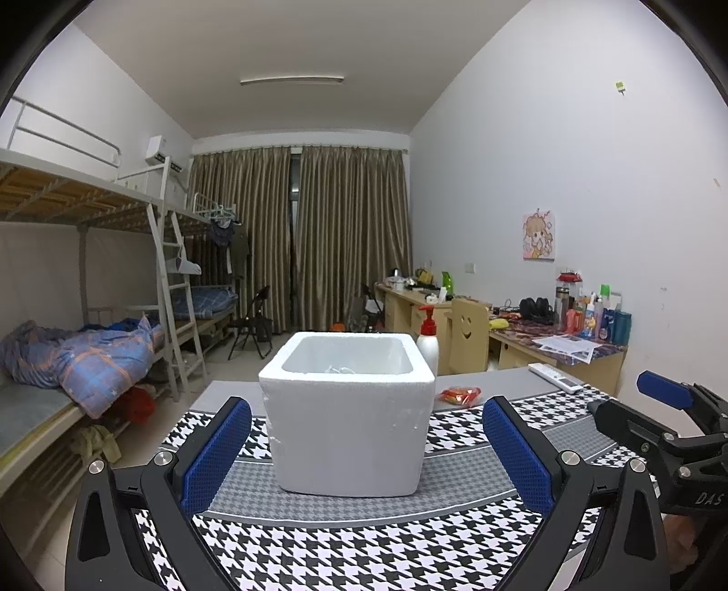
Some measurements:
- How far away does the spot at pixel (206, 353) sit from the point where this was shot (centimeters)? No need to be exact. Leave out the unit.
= 282
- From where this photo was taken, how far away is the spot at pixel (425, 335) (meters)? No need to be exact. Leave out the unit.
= 0.48
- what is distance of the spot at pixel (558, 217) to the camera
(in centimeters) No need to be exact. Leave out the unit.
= 127
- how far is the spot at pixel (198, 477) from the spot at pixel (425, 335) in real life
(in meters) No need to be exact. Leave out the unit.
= 0.44
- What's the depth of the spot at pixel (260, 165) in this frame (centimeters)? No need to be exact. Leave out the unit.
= 338
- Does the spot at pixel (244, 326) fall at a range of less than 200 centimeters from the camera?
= No.
